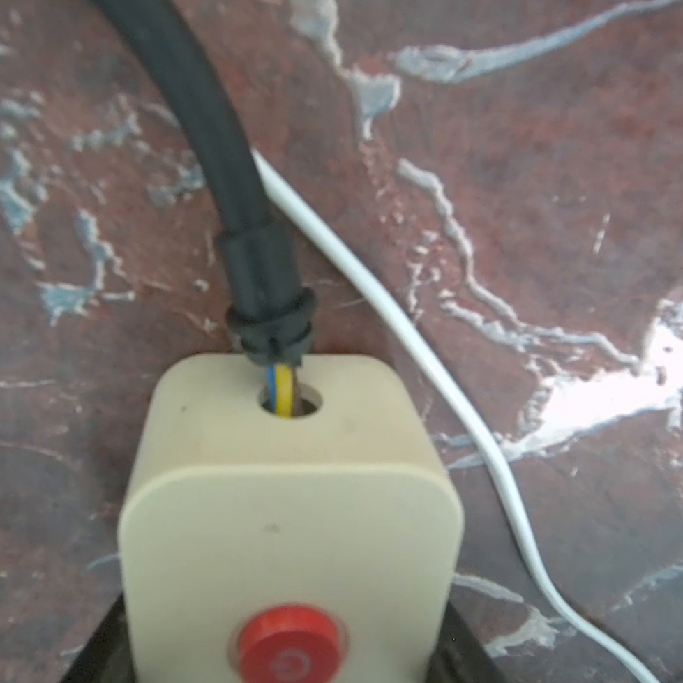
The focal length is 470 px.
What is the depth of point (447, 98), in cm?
7.1
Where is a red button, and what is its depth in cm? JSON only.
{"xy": [290, 651], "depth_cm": 6.6}
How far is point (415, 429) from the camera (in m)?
0.07
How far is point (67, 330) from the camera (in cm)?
7.8
